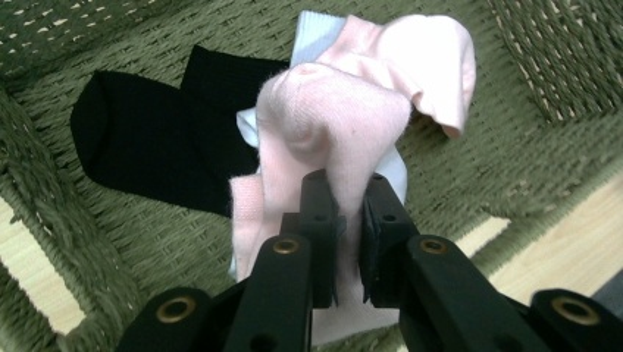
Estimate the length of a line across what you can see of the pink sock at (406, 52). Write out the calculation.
Real span ≈ 11.8 cm
Edges: (347, 19), (473, 90)
Apparent span = √((473 − 347)² + (90 − 19)²) = 145 px
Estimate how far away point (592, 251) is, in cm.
31.3
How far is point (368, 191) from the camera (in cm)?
9.6
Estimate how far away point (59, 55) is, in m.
0.223
